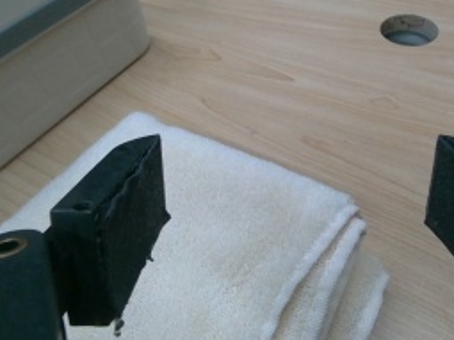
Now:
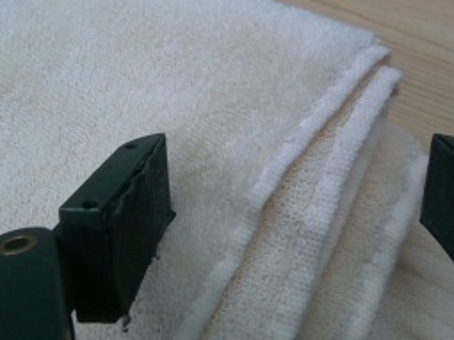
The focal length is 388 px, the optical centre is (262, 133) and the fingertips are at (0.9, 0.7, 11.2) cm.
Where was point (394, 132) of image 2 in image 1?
[365, 257]
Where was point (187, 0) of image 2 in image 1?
[232, 169]
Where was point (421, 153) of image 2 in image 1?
[382, 272]
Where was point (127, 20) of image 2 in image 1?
[192, 179]
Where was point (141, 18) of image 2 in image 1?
[202, 178]
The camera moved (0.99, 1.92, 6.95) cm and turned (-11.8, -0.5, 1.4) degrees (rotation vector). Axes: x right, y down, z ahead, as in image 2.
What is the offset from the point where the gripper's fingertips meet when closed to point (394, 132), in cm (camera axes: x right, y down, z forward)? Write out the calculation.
In image 1: (365, 257)
Lens distortion: small
With the camera's turn undone = (365, 257) rotated by (11.8, 0.5, -1.4) degrees = (366, 171)
Parallax in y = 171 - 132 = 39 px
Pixels from centre = 171 - 133 = 38 px
Depth = (focal length * move down - pixels from centre * move ahead) / parallax = (388 * 1.92 - 38 * 6.95) / 39 = (744.96 - 264.1) / 39 = 480.86 / 39 = 12.3 cm
Right of the camera = (x - centre x) * depth / focal length = (394 - 262) * 12.3 / 388 = 4.2 cm
Down from the camera = (y - centre y) * depth / focal length = (132 - 133) * 12.3 / 388 = 0.0 cm
From the fingertips = (right, down, depth) - fingertips = (4.2, 0.0, 12.3) - (0.9, 0.7, 11.2) = (3.3, -0.7, 1.1) cm
Would closing now pinch that exact spot? maybe
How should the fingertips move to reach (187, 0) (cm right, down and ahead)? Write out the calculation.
In image 1: (232, 169)
Lens distortion: small
With the camera's turn undone = (232, 169) rotated by (11.8, 0.5, -1.4) degrees = (235, 89)
Parallax in y = 89 - 0 = 89 px
Pixels from centre = 89 - 133 = -44 px
Depth = (focal length * move down - pixels from centre * move ahead) / parallax = (388 * 1.92 - (-44) * 6.95) / 89 = (744.96 - (-305.8)) / 89 = 1050.76 / 89 = 11.8 cm
Right of the camera = (x - centre x) * depth / focal length = (187 - 262) * 11.8 / 388 = -2.3 cm
Down from the camera = (y - centre y) * depth / focal length = (0 - 133) * 11.8 / 388 = -4.0 cm
From the fingertips = (right, down, depth) - fingertips = (-2.3, -4.0, 11.8) - (0.9, 0.7, 11.2) = (-3.2, -4.7, 0.6) cm
Would closing now pinch that exact spot? no
